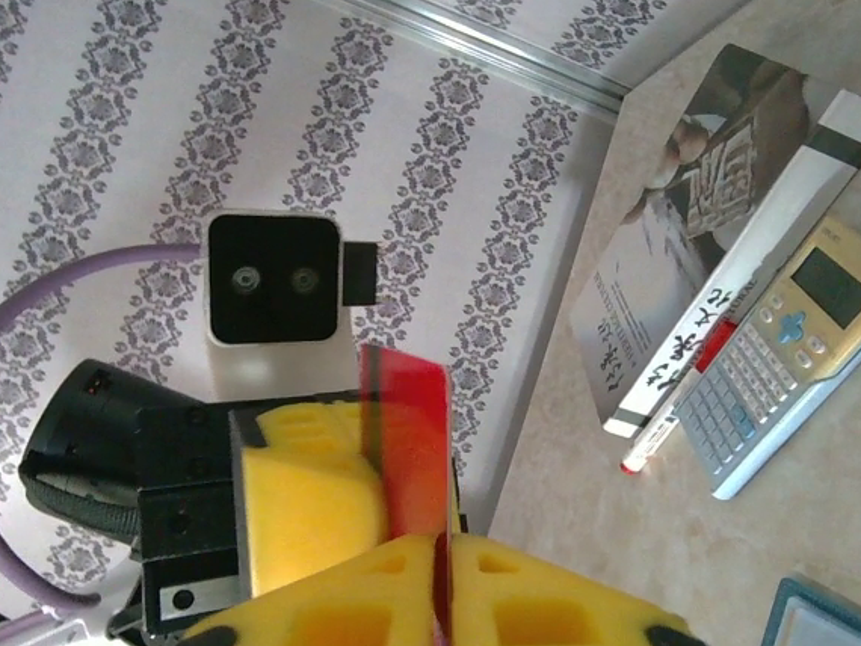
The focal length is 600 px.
gripper-frame in-plane end effector move to the red card at pixel (411, 441): left: 5 millimeters, up: 12 millimeters
the gold calculator at pixel (795, 350) distance along gripper axis: 224 millimeters
the gold calculator at pixel (795, 350) horizontal side vs hand: right
depth of the red card at pixel (411, 441): 102 millimeters
